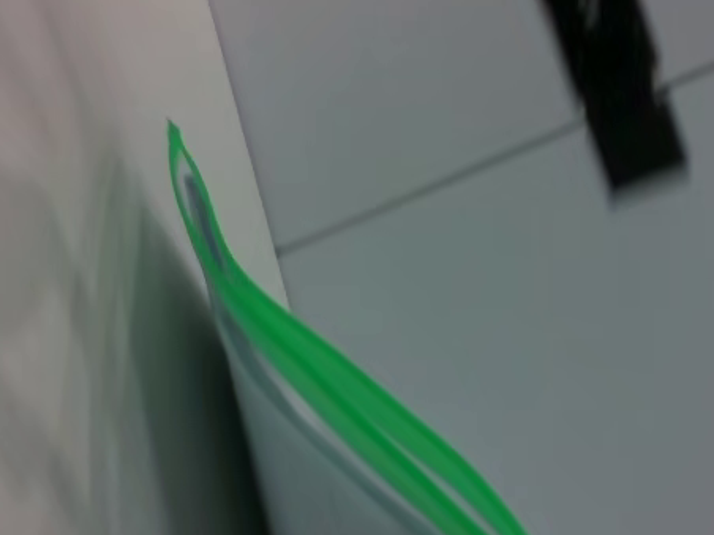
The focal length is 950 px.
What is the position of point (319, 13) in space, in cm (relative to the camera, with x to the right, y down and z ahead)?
(-2.2, -15.1, 57.1)

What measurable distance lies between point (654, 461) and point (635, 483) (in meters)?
0.014

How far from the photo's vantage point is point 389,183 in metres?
0.546

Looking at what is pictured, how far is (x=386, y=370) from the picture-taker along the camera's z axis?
0.532 meters

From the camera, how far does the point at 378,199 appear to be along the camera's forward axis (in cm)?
54.5

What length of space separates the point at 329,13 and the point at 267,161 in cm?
9.5

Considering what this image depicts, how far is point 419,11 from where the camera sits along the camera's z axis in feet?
1.810

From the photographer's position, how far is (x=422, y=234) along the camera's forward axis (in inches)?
21.01

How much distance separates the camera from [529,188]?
20.14 inches

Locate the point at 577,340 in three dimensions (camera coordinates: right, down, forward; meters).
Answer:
(0.113, 0.037, 0.490)

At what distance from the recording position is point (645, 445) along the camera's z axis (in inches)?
18.37

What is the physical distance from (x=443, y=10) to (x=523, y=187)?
0.380 ft

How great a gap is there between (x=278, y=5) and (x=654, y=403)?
1.035 ft

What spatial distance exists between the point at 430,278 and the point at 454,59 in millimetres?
124

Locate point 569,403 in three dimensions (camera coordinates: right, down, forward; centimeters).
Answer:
(10.8, 6.9, 48.7)

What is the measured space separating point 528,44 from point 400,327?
0.170 m

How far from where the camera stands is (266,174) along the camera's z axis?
570 mm

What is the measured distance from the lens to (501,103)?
52.7 centimetres
